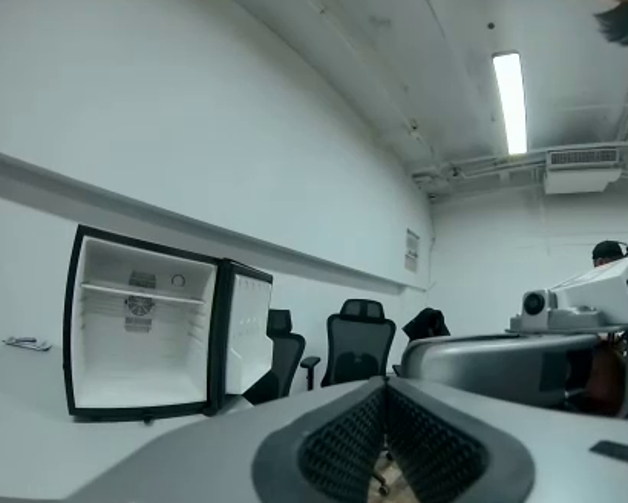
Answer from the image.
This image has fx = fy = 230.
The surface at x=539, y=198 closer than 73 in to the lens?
no

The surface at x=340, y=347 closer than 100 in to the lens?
yes

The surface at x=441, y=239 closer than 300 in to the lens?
yes

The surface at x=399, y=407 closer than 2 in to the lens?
no

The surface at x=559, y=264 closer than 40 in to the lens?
no

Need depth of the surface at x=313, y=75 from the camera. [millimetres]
2004

